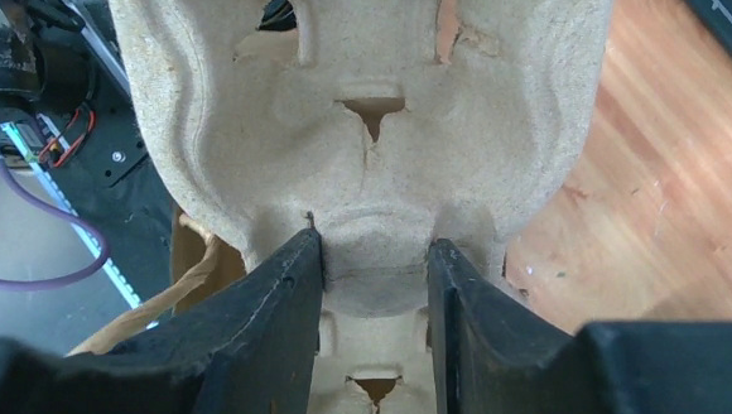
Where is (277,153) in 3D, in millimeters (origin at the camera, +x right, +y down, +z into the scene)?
(-24, -15, 147)

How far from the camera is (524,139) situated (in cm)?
12.9

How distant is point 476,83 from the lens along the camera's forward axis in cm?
13.9

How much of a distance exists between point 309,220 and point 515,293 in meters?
0.321

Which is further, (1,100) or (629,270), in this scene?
(629,270)

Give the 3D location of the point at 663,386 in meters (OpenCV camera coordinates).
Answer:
(0.018, 0.011, 0.032)

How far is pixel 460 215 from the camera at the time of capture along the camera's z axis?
0.141m

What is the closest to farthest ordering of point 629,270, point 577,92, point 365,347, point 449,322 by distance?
point 449,322, point 577,92, point 365,347, point 629,270

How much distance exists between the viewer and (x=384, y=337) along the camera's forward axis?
0.556 ft

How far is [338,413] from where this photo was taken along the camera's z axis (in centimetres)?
17.7

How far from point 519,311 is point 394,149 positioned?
70 millimetres

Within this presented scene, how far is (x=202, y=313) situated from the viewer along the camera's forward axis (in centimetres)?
9.1

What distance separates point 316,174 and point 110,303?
43.9 cm

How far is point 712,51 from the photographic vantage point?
0.393m

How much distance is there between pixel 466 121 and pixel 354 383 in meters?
0.091

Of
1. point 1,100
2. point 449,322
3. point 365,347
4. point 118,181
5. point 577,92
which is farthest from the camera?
point 118,181

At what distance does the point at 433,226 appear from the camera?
0.141 meters

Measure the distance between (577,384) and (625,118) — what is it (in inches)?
16.97

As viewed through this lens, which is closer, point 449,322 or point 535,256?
point 449,322

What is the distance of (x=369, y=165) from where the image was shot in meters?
0.146

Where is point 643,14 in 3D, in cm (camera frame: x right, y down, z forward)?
(21.6, -15.0, 40.1)

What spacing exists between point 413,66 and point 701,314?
38.4 cm

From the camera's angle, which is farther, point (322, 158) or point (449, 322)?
point (322, 158)
